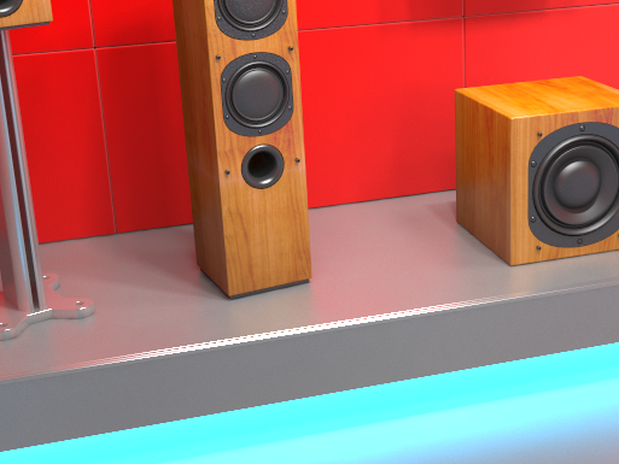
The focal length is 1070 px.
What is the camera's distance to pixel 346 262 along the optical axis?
2.59 m

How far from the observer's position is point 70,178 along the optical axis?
281 cm

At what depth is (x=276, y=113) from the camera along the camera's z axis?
2.32 m

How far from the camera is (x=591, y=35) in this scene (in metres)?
3.04

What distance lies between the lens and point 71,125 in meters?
2.77

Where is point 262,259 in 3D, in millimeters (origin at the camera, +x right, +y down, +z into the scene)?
(-105, 62, 2411)

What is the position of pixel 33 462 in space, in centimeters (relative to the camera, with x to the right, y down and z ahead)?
(-58, 48, 230)

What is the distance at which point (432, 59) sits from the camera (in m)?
2.95

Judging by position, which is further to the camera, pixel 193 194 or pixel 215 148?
pixel 193 194

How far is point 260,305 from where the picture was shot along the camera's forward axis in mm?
2375

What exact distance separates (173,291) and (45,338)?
0.33m

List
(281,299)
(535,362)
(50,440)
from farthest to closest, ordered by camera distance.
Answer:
(535,362), (281,299), (50,440)

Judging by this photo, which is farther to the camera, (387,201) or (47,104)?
(387,201)

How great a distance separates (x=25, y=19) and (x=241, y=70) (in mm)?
445

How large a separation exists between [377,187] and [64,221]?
858 millimetres

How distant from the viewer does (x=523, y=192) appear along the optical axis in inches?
96.4

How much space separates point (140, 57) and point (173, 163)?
296 mm

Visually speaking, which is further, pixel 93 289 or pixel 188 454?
pixel 93 289

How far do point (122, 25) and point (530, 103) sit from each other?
104cm

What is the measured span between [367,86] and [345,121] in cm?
11

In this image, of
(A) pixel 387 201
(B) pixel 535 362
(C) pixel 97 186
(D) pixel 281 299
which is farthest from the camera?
(A) pixel 387 201

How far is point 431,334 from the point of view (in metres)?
2.30

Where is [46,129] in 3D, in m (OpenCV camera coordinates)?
(-0.67, -0.26, 2.76)
